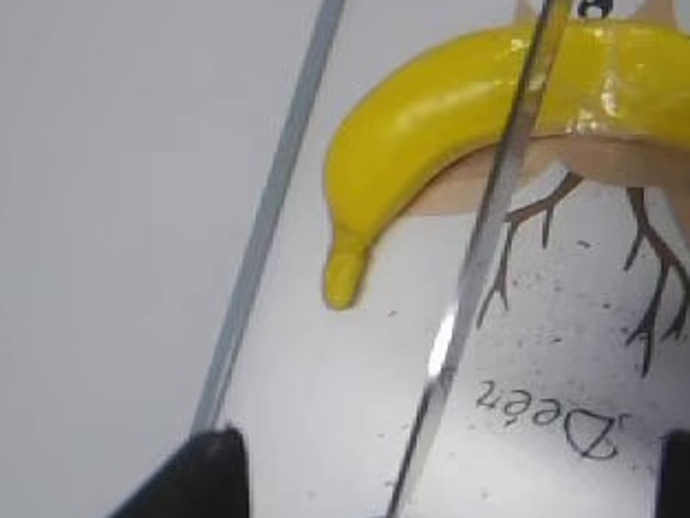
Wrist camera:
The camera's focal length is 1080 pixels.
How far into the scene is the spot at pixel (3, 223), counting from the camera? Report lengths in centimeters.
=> 39.9 centimeters
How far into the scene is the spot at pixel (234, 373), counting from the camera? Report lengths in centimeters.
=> 36.6 centimeters
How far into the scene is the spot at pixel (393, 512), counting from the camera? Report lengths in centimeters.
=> 34.7 centimeters
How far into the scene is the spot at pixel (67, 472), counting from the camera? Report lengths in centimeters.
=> 38.3 centimeters
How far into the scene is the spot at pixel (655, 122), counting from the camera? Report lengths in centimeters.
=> 30.9 centimeters
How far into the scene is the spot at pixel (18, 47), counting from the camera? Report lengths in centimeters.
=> 40.5 centimeters
